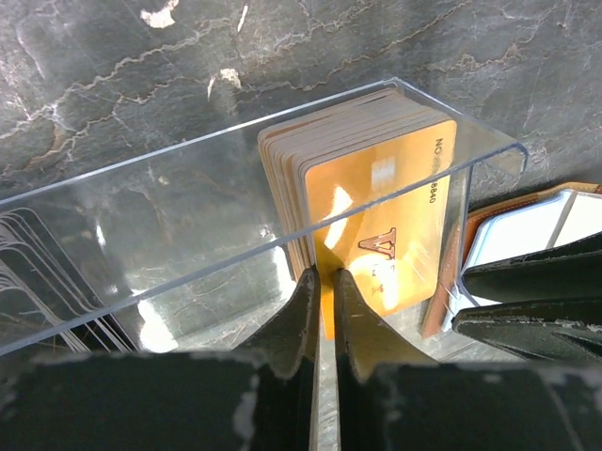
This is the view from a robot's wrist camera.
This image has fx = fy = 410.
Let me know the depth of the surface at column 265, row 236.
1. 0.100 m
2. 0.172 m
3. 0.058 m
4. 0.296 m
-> 2
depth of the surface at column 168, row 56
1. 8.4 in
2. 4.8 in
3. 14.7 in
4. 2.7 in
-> 2
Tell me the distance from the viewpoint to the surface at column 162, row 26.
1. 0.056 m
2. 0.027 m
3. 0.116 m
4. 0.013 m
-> 3
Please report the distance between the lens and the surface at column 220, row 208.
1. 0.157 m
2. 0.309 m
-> 1
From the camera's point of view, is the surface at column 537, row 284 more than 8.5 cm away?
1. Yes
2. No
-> 1
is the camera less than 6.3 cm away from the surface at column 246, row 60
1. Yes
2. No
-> 2
